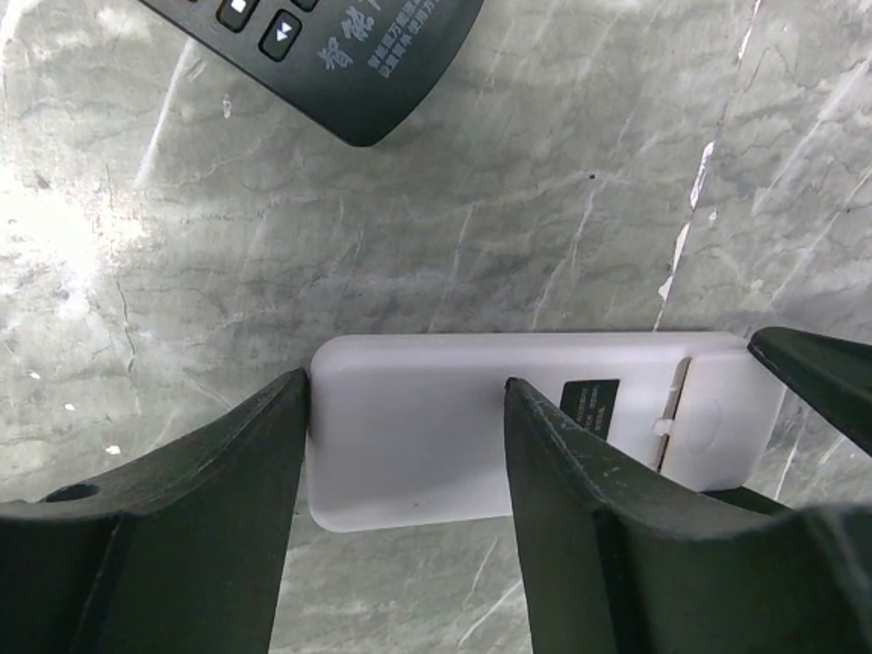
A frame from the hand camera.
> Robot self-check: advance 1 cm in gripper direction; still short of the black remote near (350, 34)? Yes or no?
yes
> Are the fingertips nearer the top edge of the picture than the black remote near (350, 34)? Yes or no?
no
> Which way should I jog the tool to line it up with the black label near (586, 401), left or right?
right
